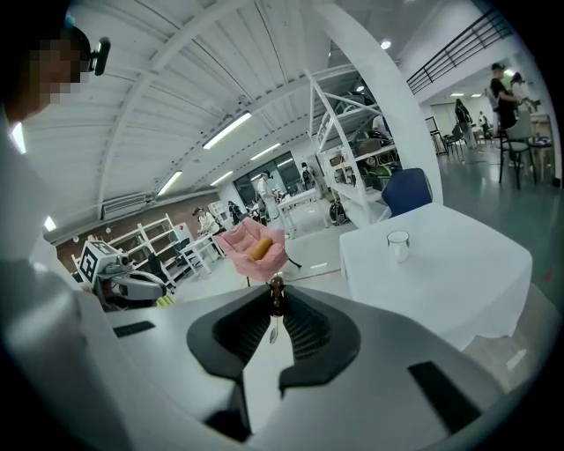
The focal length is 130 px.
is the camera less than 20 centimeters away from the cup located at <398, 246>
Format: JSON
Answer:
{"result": false}
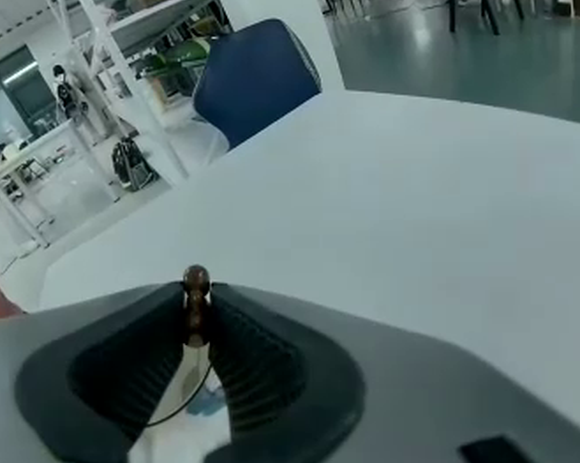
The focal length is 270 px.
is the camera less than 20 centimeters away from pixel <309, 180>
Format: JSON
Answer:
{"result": false}
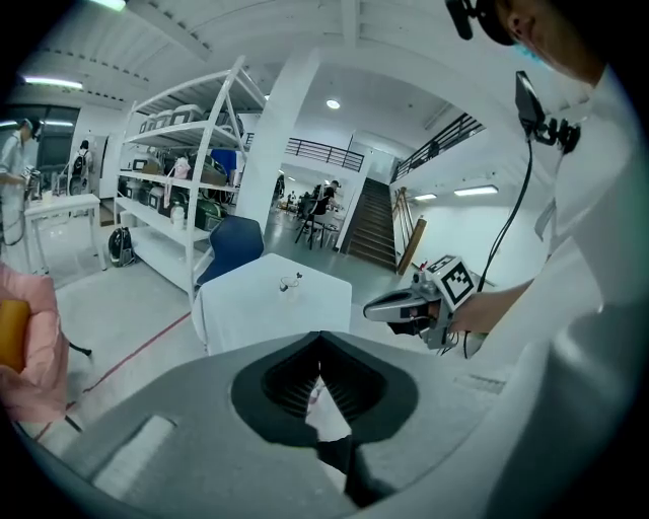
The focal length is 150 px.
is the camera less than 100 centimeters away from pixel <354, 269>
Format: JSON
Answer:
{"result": false}
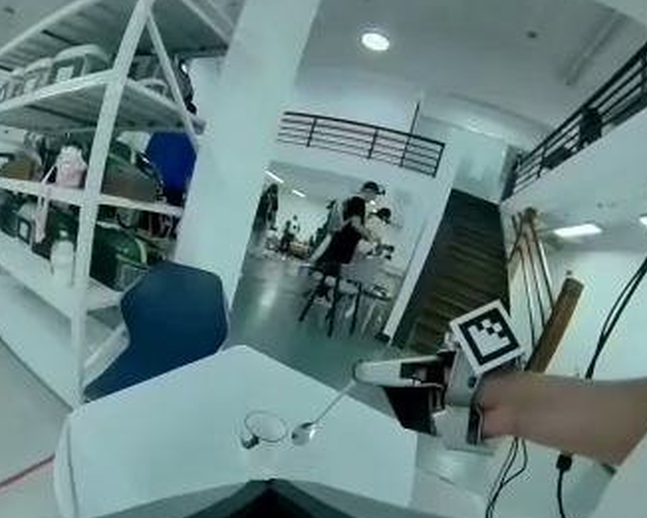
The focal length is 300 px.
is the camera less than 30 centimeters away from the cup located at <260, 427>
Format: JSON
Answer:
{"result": false}
